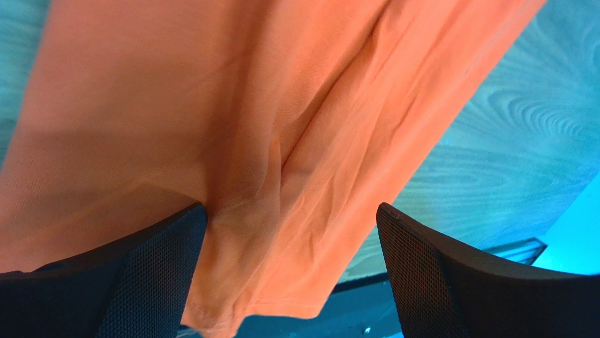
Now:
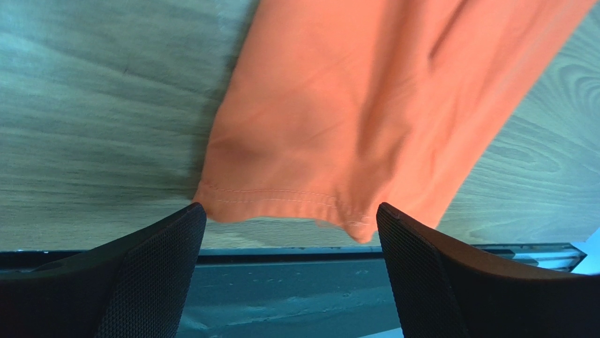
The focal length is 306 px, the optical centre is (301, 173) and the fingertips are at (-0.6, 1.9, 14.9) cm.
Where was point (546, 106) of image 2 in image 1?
[480, 131]
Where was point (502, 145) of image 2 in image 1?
[438, 174]
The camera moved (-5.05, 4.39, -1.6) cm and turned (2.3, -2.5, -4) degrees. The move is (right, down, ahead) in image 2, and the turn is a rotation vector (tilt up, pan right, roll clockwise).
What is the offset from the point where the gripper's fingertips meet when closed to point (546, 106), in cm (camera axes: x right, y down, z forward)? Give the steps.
Match in image 1: (480, 131)
Lens distortion: small
With the camera's turn undone = (480, 131) rotated by (-2.3, 2.5, 4) degrees = (500, 156)
Shift in y = 156 - 106 = 50 px
Pixels from centre = 156 - 173 = -17 px
Depth = (focal length * move down - pixels from centre * move ahead) / shift = (306 * 4.39 - (-17) * (-1.6)) / 50 = (1343.34 - 27.2) / 50 = 1316.14 / 50 = 26.3 cm
Right of the camera ≈ 21.4 cm
Down from the camera ≈ -5.8 cm
From the fingertips = (right, down, depth) - fingertips = (21.4, -5.8, 26.3) - (-0.6, 1.9, 14.9) = (22.0, -7.7, 11.4) cm
Between the fingers? no
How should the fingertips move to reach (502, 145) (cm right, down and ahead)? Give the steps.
Match in image 1: (438, 174)
Lens distortion: small
With the camera's turn undone = (438, 174) rotated by (-2.3, 2.5, 4) degrees = (454, 197)
Shift in y = 197 - 145 = 52 px
Pixels from centre = 197 - 173 = 24 px
Depth = (focal length * move down - pixels from centre * move ahead) / shift = (306 * 4.39 - 24 * (-1.6)) / 52 = (1343.34 - (-38.4)) / 52 = 1381.74 / 52 = 26.6 cm
Right of the camera ≈ 17.7 cm
Down from the camera ≈ -2.4 cm
From the fingertips = (right, down, depth) - fingertips = (17.7, -2.4, 26.6) - (-0.6, 1.9, 14.9) = (18.3, -4.3, 11.7) cm
Between the fingers? no
